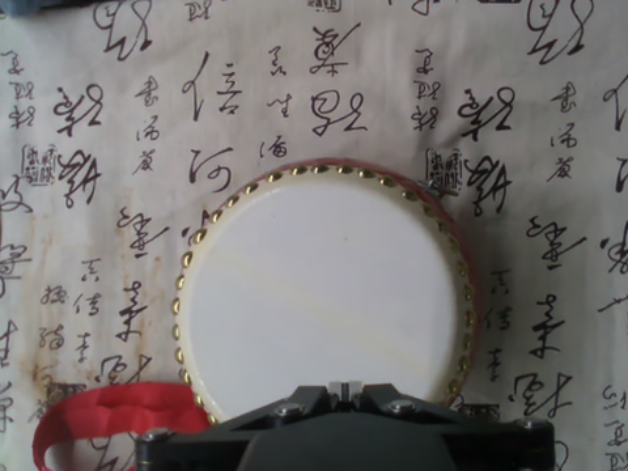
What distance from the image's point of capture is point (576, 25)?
1.301 feet

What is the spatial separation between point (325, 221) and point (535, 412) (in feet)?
0.711

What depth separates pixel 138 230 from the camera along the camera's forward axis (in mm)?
451

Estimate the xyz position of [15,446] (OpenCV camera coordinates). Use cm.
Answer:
(-22.1, 15.7, 45.9)

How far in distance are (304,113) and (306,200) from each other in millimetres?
137

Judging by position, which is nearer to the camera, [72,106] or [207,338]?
[207,338]

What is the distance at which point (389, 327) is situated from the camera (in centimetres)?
30.5

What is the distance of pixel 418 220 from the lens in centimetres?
30.8

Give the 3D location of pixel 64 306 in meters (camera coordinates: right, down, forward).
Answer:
(-0.185, 0.053, 0.457)

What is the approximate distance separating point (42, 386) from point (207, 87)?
25.4cm

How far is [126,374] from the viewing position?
44.9 cm

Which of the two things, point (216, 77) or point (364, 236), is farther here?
point (216, 77)

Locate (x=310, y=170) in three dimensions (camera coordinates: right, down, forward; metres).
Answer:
(-0.002, -0.035, 0.322)

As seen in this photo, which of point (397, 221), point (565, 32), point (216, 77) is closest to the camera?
point (397, 221)

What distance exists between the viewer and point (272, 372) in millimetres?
314

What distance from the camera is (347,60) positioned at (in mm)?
423

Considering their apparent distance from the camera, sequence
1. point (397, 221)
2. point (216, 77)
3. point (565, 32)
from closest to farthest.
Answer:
point (397, 221) → point (565, 32) → point (216, 77)

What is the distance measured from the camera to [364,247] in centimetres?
30.8

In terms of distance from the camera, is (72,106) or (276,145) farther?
(72,106)

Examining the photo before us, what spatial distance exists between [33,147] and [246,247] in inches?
9.49

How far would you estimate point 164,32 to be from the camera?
44.3 cm

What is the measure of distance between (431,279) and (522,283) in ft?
0.440

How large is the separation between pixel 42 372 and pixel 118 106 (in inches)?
8.10
